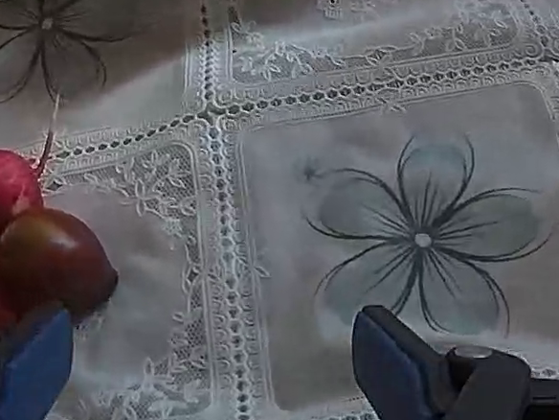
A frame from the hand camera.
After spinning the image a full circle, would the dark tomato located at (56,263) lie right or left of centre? left
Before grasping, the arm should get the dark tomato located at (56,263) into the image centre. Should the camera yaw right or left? left
